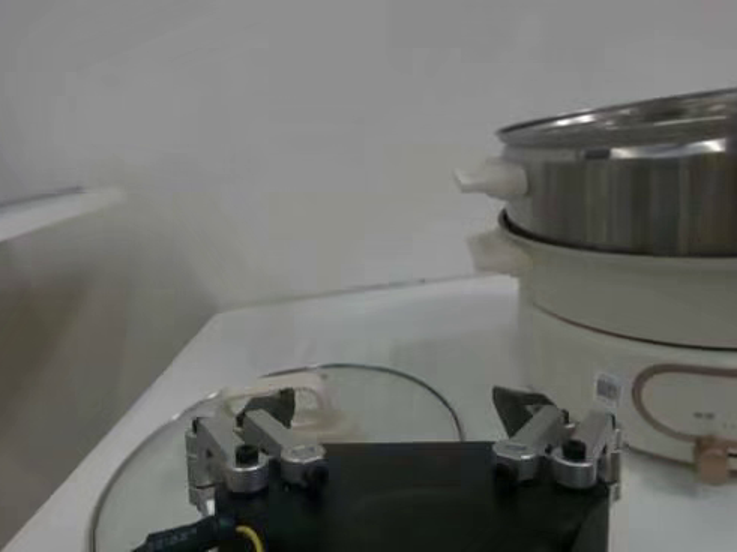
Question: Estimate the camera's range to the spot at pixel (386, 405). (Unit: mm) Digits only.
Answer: 440

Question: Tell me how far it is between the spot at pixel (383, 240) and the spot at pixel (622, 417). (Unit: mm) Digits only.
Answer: 453

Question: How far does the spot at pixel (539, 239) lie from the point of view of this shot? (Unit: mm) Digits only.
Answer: 340

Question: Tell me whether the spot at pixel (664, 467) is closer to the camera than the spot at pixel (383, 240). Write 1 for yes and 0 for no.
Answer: 1

